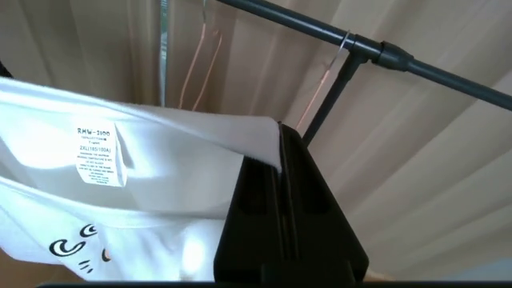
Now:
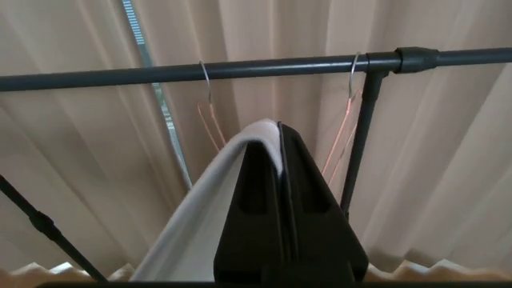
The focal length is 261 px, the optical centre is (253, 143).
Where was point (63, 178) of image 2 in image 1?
[38, 46]
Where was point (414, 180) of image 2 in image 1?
[358, 176]
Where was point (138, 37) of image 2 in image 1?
out of view
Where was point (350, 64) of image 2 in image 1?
[341, 38]
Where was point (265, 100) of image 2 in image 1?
[260, 49]
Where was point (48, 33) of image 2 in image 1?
out of view
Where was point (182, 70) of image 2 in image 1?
out of view
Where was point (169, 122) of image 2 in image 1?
[163, 32]
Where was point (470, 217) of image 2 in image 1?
[389, 224]
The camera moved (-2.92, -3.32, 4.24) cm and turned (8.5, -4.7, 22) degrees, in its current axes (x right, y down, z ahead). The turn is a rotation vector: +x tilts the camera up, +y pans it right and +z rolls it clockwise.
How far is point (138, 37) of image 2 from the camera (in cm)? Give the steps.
Same point in image 1: out of view, so can't triangulate
Depth ≈ 51.0 cm
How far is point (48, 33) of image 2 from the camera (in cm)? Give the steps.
Same point in image 1: out of view, so can't triangulate
Depth ≈ 53.9 cm
